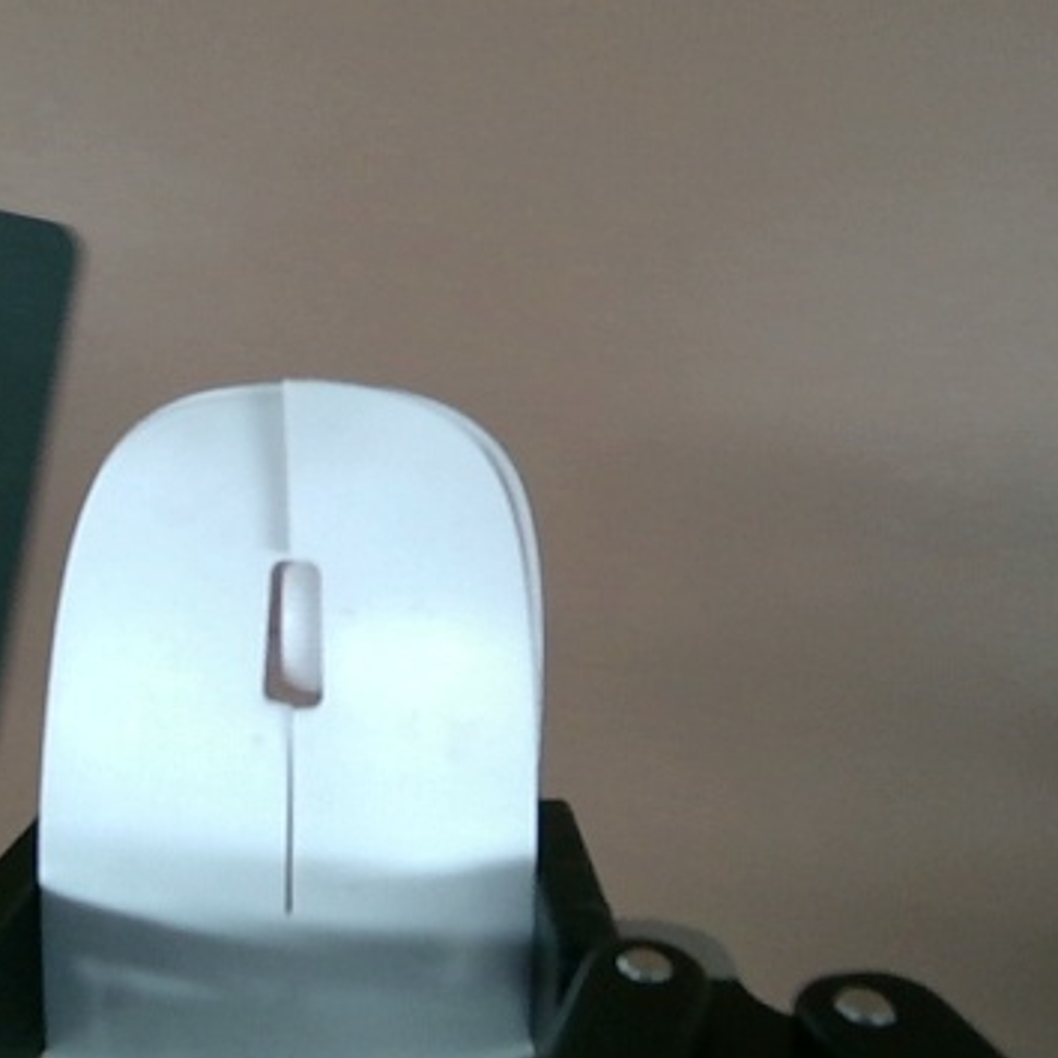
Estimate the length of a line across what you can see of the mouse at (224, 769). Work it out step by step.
Actual size ≈ 5.7 cm
Endpoints: (41, 764), (537, 780)
Size in pixels = sqrt((537 - 41)^2 + (780 - 764)^2) = 496 px
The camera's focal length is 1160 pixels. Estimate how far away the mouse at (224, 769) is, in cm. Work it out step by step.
Depth = focal length * actual size / size in pixels = 1160 * 5.7 / 496 = 13.3 cm
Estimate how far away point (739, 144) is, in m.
0.382
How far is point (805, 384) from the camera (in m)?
0.388
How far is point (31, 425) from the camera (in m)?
0.408
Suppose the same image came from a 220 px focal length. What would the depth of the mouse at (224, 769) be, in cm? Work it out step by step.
Depth = focal length * actual size / size in pixels = 220 * 5.7 / 496 = 2.5 cm
